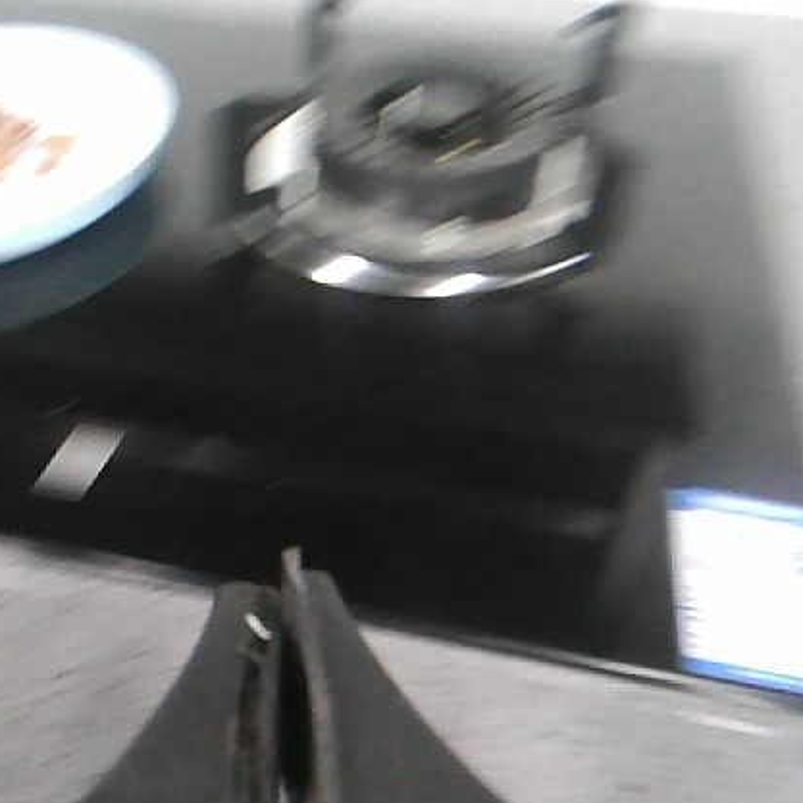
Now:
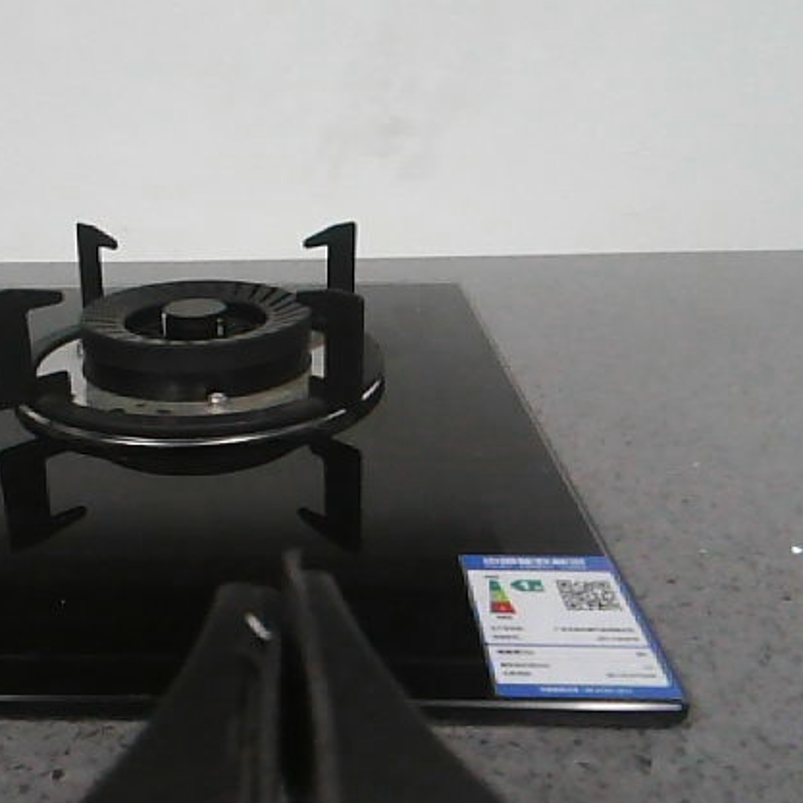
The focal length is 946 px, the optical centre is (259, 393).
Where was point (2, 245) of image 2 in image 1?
out of view
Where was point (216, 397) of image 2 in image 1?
[444, 225]
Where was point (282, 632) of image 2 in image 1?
on the gripper
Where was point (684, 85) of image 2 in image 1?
out of view
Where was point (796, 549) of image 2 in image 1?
out of view
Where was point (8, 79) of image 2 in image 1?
out of view
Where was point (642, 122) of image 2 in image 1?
out of view
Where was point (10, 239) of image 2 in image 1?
out of view
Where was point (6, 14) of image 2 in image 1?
out of view
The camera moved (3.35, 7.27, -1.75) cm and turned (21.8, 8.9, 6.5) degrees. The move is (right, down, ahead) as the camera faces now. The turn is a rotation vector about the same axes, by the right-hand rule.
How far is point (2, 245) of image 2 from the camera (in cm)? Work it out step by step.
Match in image 1: out of view, so can't triangulate
Estimated depth ≈ 73.8 cm
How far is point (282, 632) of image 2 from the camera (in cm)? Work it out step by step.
Match in image 1: it moves with the camera, so can't triangulate
Estimated depth ≈ 9.8 cm
